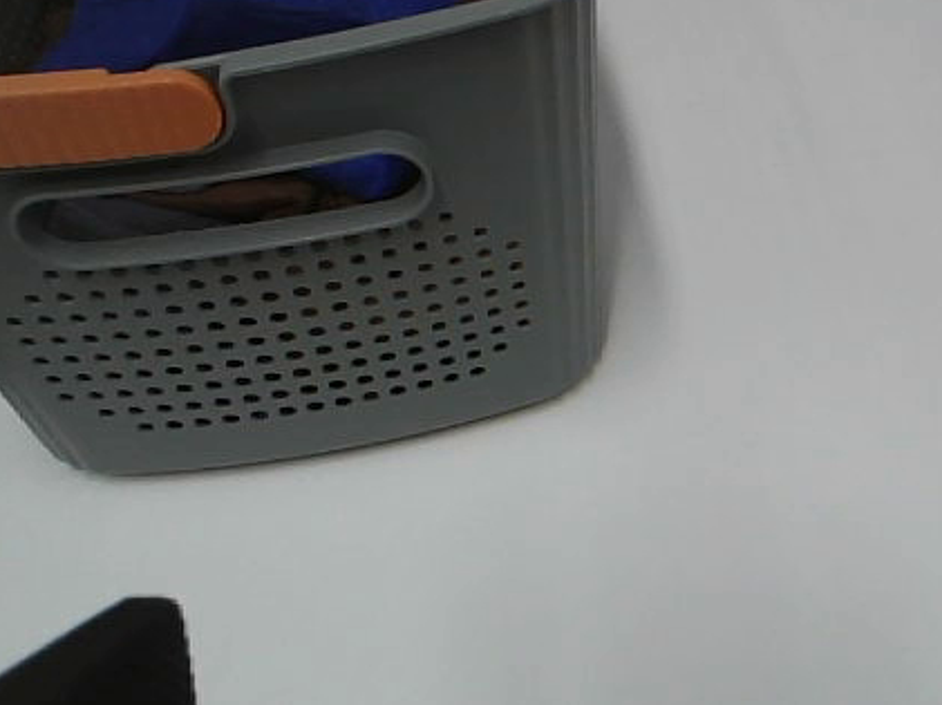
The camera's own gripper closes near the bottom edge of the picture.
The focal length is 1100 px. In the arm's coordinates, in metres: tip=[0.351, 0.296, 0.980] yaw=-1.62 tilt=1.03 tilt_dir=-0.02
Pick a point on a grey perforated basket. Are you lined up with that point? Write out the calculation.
Grey perforated basket: at (298, 323)
Where the gripper would land if lowered vertically: below the image
Offset right in the image: about -0.116 m
Offset up in the image: about 0.203 m
Image right, in the arm's axes = (cos(yaw), sin(yaw)) = (cos(-1.62), sin(-1.62)) = (-0.049, -0.999)
Image up, in the arm's axes = (-sin(yaw), cos(yaw)) = (0.999, -0.049)
Move = offset right * image right + offset up * image up = -0.116 * (-0.049, -0.999) + 0.203 * (0.999, -0.049) = (0.208, 0.106) m
New position = tip + move = (0.351, 0.296) + (0.208, 0.106) = (0.559, 0.402) m
Distance to move = sqrt(0.208^2 + 0.106^2) = 0.233 m
Lined up (within 0.02 m)? 0.233 >= 0.02, so no
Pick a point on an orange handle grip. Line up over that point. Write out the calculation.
Orange handle grip: at (63, 119)
Where the gripper would land if lowered vertically: below the image
Offset right in the image: about -0.148 m
Offset up in the image: about 0.186 m
Image right, in the arm's axes = (cos(yaw), sin(yaw)) = (cos(-1.62), sin(-1.62)) = (-0.049, -0.999)
Image up, in the arm's axes = (-sin(yaw), cos(yaw)) = (0.999, -0.049)
Move = offset right * image right + offset up * image up = -0.148 * (-0.049, -0.999) + 0.186 * (0.999, -0.049) = (0.193, 0.139) m
New position = tip + move = (0.351, 0.296) + (0.193, 0.139) = (0.544, 0.435) m
Distance to move = sqrt(0.193^2 + 0.139^2) = 0.238 m
Lined up already (within 0.02 m)? 0.238 >= 0.02, so no
